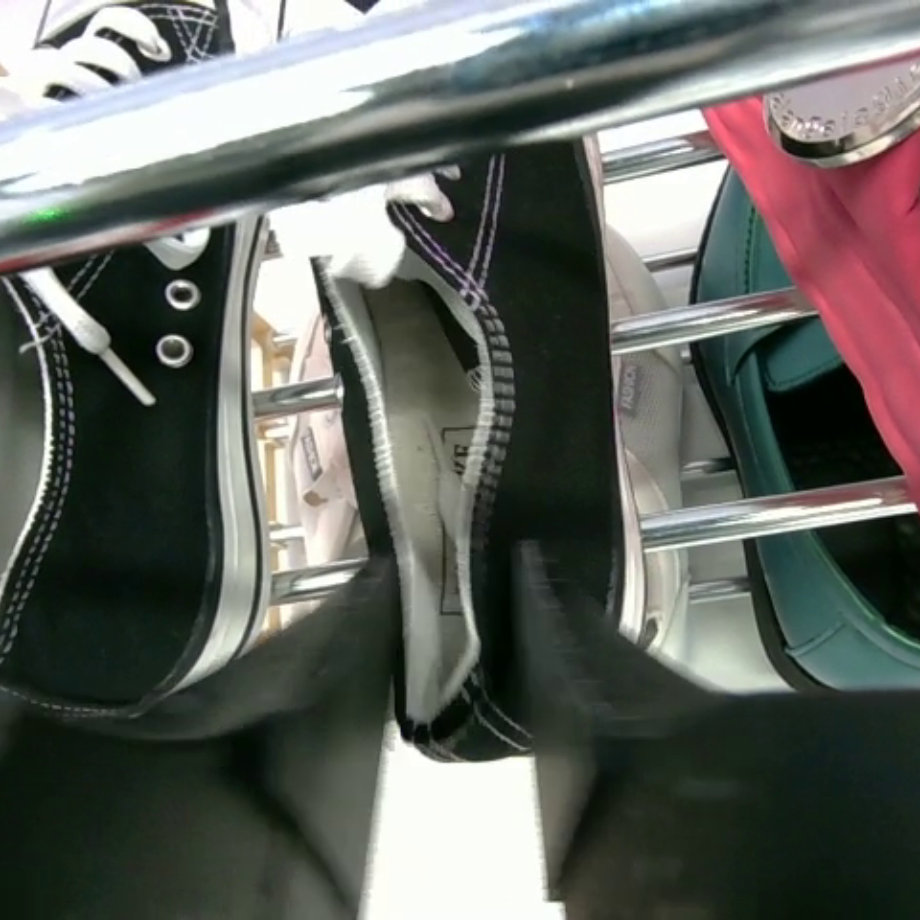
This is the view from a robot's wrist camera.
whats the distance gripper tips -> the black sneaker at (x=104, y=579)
About 0.077m straight-line.
